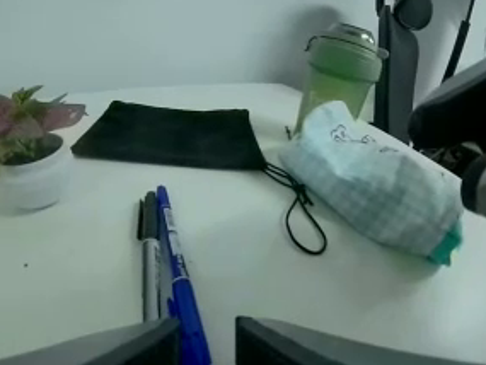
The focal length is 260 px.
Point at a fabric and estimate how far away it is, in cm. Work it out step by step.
Location: (132, 133)
Edges: (89, 129), (254, 141)
Apparent size = √((254 − 89)² + (141 − 129)²) = 165 px
Real size ≈ 19.0 cm
Distance = focal length × real size / apparent size = 260 × 19.0 / 165 = 29.9 cm
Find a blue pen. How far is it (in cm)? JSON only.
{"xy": [181, 306], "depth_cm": 12.2}
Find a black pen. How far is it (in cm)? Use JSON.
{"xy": [147, 215], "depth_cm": 17.2}
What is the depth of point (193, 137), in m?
0.287
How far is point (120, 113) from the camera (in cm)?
31.9
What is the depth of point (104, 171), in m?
0.225
